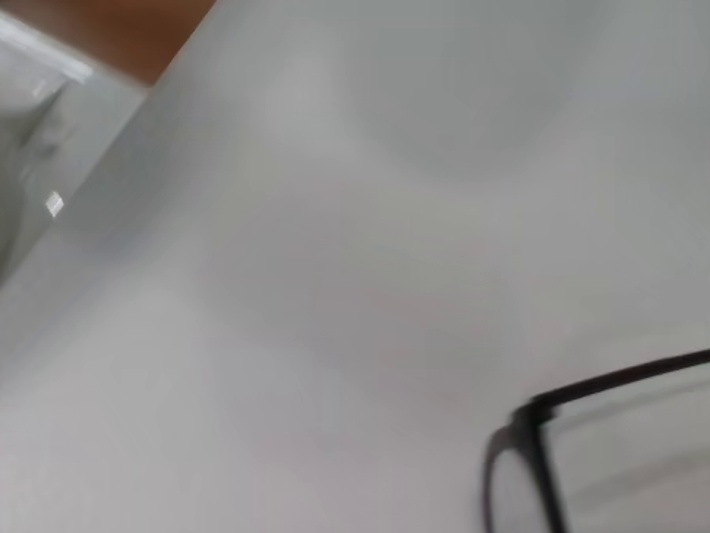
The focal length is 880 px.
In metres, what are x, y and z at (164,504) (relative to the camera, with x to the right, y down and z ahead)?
(-0.061, 0.076, 0.289)

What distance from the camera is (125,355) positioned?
1.003ft

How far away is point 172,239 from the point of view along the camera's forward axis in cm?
32.2

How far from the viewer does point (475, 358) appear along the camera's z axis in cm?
31.1

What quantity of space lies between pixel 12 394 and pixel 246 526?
0.292ft

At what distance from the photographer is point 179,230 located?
32.3 cm

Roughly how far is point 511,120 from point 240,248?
11.7 cm

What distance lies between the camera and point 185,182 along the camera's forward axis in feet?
1.08

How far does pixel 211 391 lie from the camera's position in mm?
302

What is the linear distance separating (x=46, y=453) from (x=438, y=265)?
0.480 ft

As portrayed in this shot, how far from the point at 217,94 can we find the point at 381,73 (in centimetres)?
6.4

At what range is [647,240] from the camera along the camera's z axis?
0.33 metres

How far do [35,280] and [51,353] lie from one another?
27 millimetres

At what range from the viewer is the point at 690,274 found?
32.7cm

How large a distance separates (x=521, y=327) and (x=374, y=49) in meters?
0.13

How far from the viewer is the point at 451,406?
0.30 meters

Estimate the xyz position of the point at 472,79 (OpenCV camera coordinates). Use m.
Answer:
(0.047, -0.074, 0.350)

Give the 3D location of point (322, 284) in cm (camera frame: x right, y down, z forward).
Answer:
(-1.2, 0.7, 31.7)
